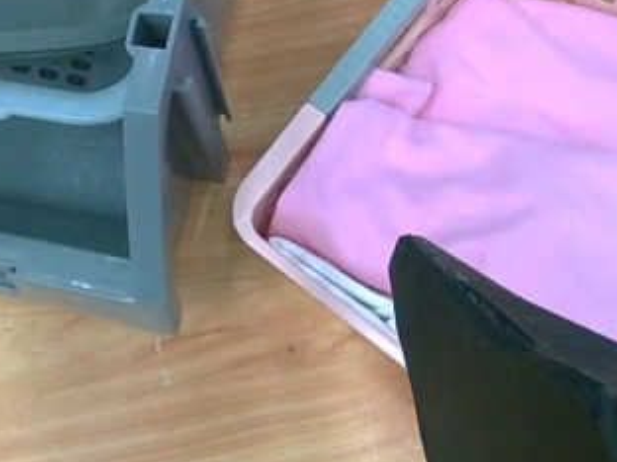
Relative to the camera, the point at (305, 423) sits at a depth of 15.3 inches.
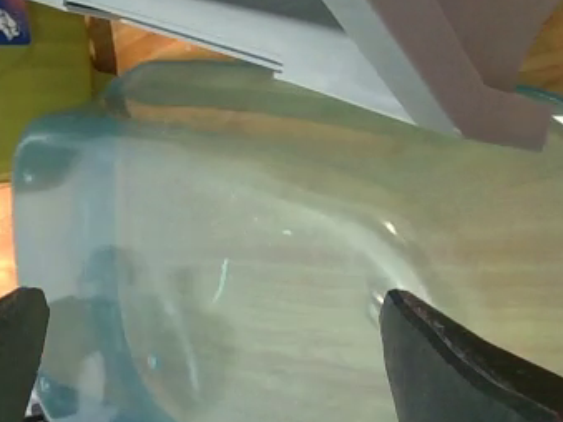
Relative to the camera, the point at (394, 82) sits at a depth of 5.8 inches.
